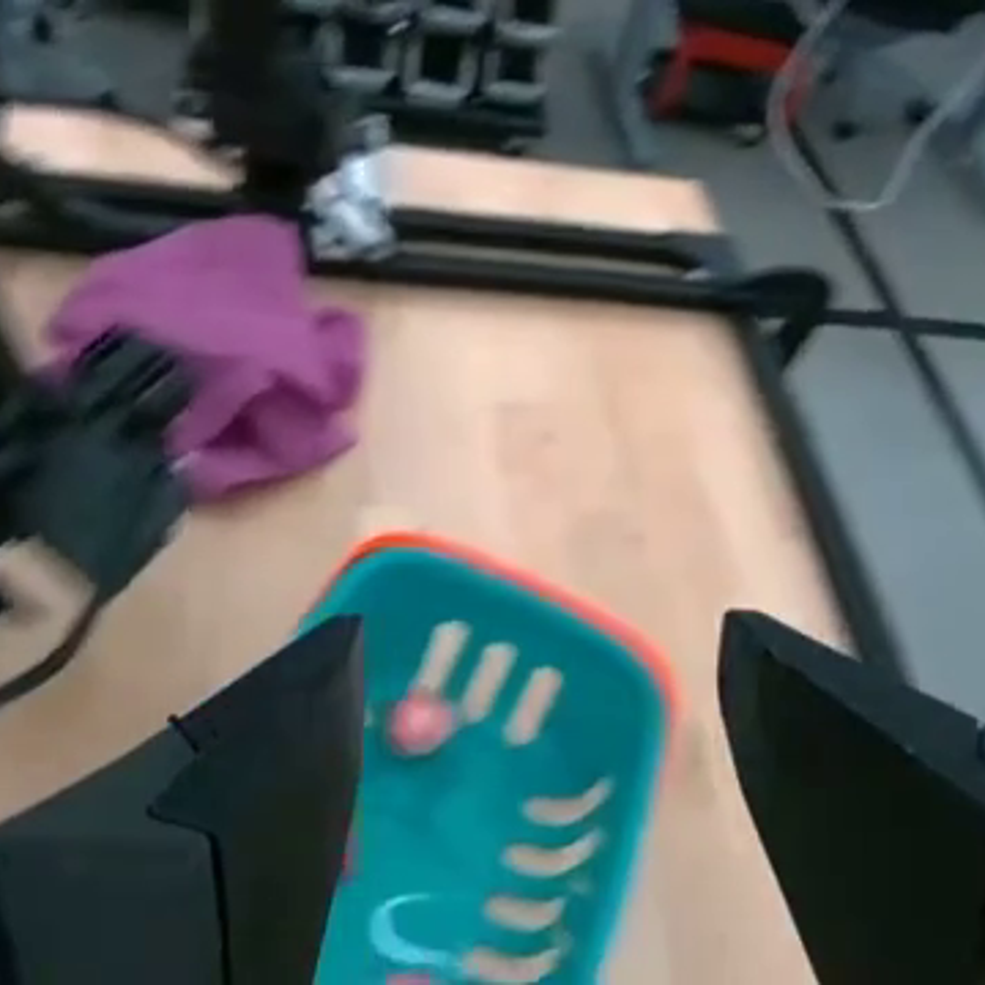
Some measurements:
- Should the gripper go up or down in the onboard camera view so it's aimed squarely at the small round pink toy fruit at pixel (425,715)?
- Shift down, then it points at the small round pink toy fruit at pixel (425,715).
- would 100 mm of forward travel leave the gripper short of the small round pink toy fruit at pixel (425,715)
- Yes.
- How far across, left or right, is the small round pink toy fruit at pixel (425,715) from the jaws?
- 25 mm left.
